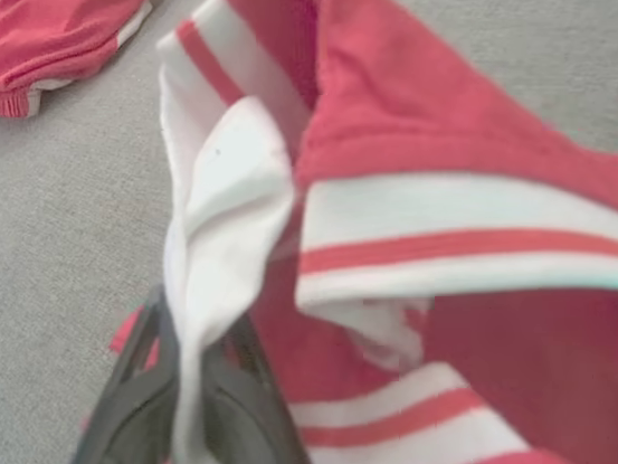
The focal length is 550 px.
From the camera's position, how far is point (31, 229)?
0.277 m

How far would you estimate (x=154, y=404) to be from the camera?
73 mm

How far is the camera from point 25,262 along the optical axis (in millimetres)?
265

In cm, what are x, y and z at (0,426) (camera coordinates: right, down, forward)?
(-13.8, 8.9, 22.3)

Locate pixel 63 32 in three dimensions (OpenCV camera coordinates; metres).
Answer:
(-0.152, -0.126, 0.325)

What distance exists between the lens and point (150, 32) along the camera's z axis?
0.352 metres

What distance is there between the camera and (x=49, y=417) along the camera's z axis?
212 millimetres

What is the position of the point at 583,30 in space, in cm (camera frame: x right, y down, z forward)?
(10.0, -7.5, 23.3)

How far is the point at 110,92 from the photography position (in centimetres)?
32.6

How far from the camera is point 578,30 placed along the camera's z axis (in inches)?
9.21

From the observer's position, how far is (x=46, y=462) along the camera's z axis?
8.03 inches

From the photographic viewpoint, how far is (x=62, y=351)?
0.226 metres
